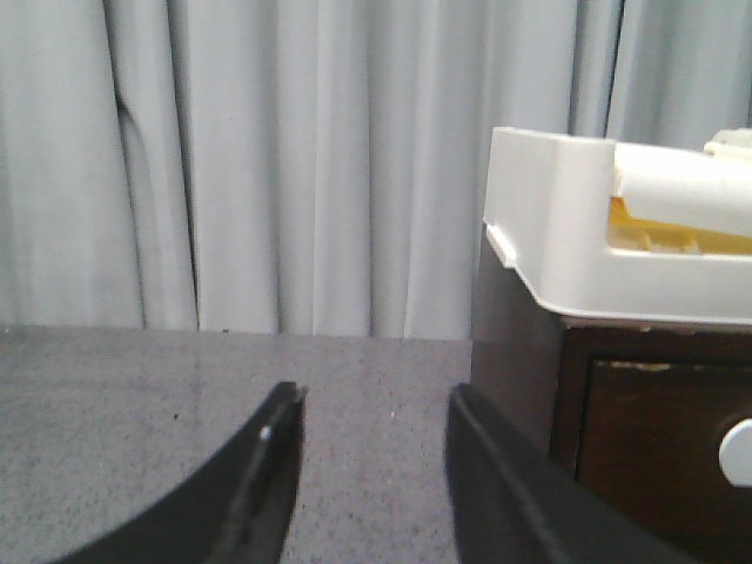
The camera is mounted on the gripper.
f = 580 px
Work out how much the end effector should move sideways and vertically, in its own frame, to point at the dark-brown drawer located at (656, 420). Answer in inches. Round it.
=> Right by 5 inches / down by 3 inches.
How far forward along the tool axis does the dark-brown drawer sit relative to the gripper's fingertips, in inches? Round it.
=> 4 inches.
